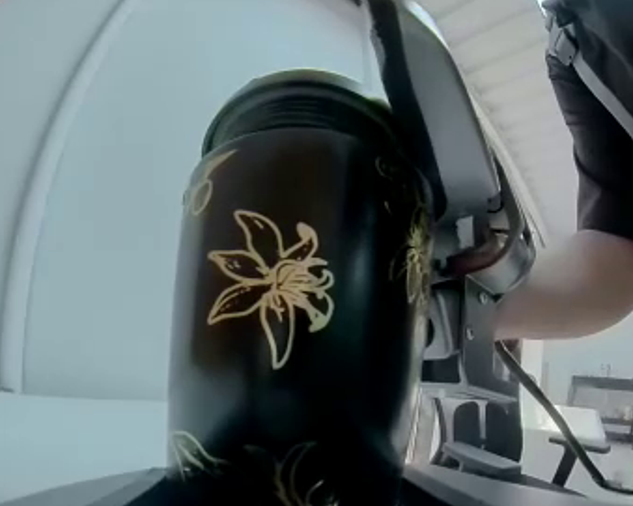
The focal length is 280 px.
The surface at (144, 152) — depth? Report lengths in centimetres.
55.5

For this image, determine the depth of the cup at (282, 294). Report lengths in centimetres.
7.0

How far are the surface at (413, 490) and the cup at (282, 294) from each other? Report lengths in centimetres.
8.1

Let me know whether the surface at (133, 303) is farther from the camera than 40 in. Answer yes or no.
No.

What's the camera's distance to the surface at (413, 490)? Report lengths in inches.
2.9

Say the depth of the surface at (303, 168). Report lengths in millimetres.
78

